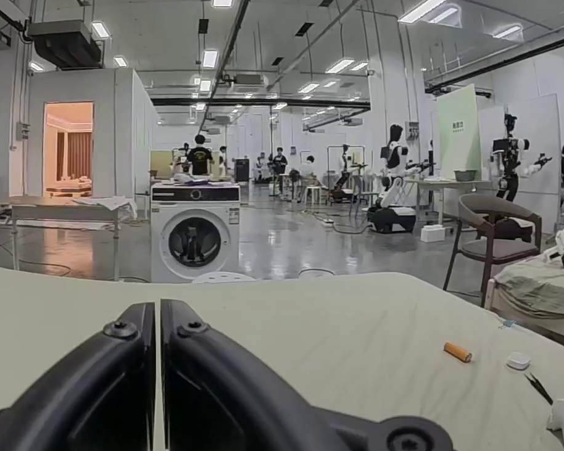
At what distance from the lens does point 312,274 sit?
11.117 ft

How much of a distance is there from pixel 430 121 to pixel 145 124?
21.641 feet

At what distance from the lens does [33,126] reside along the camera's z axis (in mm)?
5779

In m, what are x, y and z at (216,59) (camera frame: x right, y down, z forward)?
(-1.421, -3.932, 7.616)

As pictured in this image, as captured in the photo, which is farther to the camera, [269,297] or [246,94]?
[246,94]

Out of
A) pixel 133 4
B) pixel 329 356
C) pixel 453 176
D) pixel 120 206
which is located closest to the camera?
pixel 329 356

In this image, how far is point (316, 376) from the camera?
0.683m

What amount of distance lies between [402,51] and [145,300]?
8.002m

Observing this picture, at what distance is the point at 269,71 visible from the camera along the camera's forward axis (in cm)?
880.3

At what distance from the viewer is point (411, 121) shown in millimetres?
7345

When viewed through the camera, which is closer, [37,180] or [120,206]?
[120,206]

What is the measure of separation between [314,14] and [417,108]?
13.032 ft

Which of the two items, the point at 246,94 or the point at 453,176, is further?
the point at 246,94

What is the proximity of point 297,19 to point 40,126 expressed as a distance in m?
7.301

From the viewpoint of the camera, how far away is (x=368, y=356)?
75.8cm

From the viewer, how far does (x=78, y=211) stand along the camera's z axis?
1.978m

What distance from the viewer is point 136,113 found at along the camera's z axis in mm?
6716

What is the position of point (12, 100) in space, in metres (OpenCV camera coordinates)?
(-5.163, -2.332, 5.038)

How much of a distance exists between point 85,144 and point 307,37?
6.768 metres

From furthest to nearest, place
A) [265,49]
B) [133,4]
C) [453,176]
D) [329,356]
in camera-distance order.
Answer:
[265,49], [133,4], [453,176], [329,356]

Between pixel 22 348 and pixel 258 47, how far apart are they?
9.439m

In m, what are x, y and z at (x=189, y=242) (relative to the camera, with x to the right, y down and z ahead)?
(-0.636, 0.124, 2.393)

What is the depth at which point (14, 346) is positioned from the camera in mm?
586
